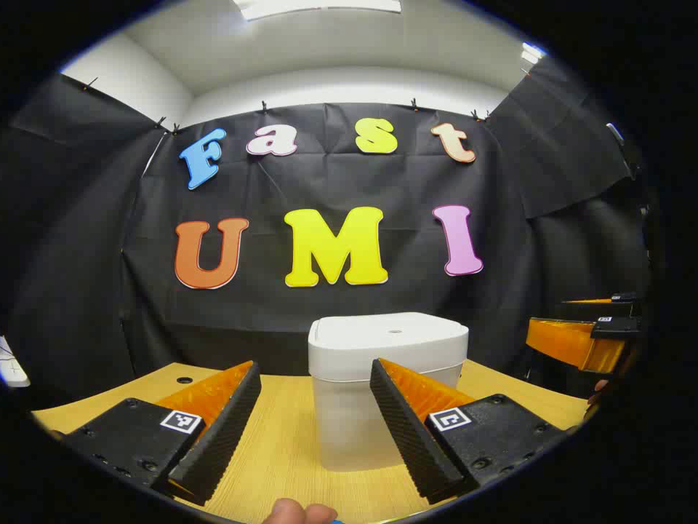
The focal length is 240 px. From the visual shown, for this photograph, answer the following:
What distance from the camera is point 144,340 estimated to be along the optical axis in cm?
58.5

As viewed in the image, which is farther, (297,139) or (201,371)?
(297,139)

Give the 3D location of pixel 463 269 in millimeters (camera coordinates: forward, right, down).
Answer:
(797, 432, 30)

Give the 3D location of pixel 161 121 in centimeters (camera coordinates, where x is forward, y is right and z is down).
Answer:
(67.9, -94.0, -86.9)

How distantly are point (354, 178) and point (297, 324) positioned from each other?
65.6 cm

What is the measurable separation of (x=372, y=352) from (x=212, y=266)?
2.392ft

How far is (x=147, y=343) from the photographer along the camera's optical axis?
59.0cm

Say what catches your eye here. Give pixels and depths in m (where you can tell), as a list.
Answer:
- white garbage bin (350, 406): 0.210 m
- wooden tabltop (286, 451)

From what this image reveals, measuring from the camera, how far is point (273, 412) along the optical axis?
407mm

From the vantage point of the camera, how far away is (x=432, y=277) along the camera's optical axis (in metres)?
0.81

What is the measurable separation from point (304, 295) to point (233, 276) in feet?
0.86

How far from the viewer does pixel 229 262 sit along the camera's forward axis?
742 millimetres

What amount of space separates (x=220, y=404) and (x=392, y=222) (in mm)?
834

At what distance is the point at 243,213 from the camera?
794 mm

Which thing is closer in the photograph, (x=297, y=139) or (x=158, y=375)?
(x=158, y=375)

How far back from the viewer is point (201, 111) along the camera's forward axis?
0.82m

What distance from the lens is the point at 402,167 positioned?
90.3 cm

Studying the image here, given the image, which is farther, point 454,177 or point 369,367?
point 454,177
